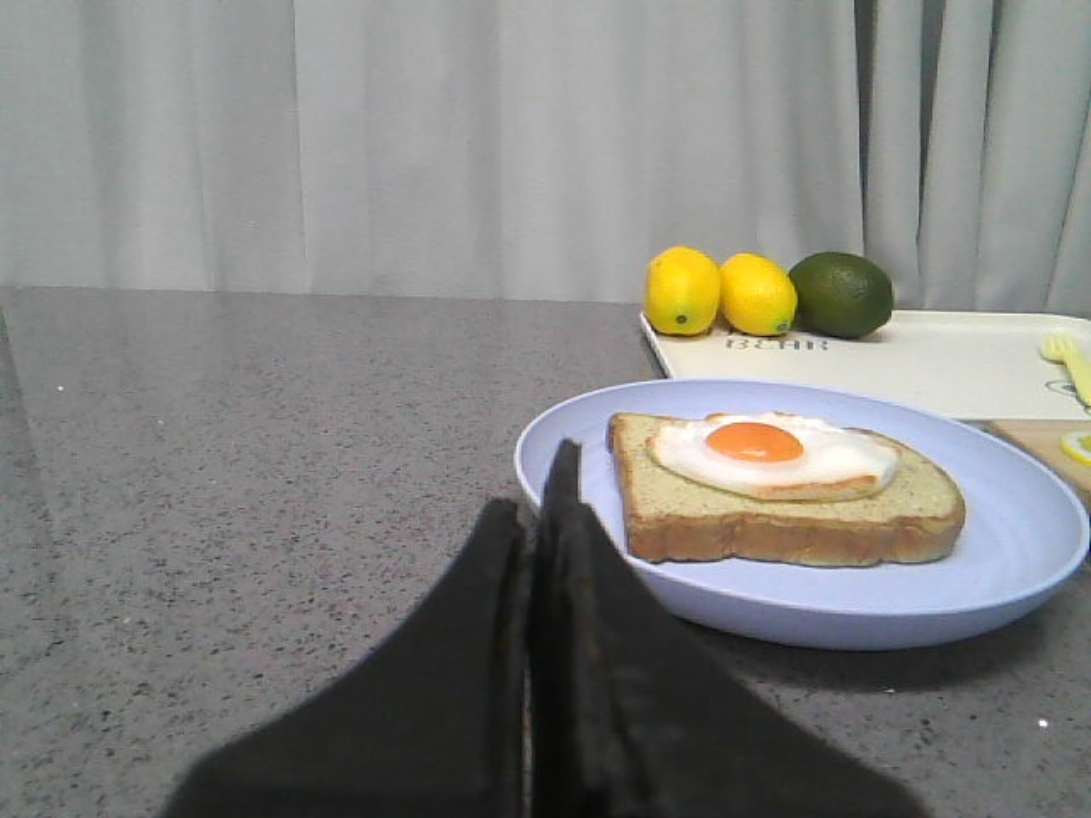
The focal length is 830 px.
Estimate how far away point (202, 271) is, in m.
0.779
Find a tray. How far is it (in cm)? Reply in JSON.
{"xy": [952, 365], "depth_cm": 60.7}
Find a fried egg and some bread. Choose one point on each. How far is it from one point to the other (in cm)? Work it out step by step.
Fried egg: at (771, 455), depth: about 35.0 cm
Bread: at (679, 518), depth: about 32.0 cm
Gap in the image plane: about 4.8 cm
Depth gap = 35.0 - 32.0 = 3.0 cm
Distance = sqrt(gap in the image plane^2 + depth gap^2) = sqrt(4.8^2 + 3.0^2) = 5.7 cm
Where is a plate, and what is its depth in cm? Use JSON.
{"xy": [1020, 544], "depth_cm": 33.3}
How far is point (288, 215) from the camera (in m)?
0.761
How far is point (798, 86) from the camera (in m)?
0.734
